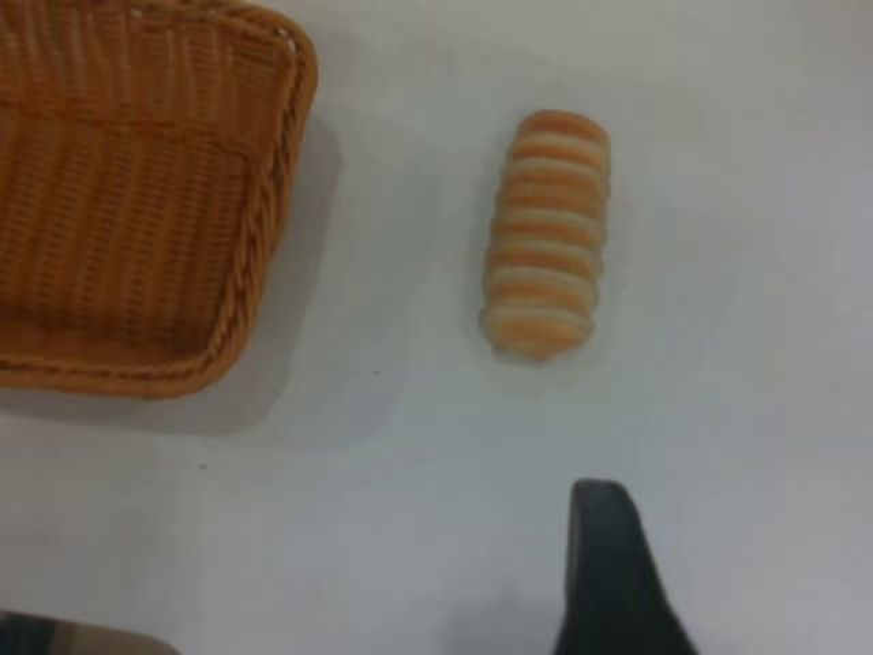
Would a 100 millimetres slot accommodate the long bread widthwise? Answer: yes
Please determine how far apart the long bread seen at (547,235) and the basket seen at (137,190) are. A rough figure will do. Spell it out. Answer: two hundred thirty-three millimetres
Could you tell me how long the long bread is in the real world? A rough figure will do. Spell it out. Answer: one hundred forty millimetres
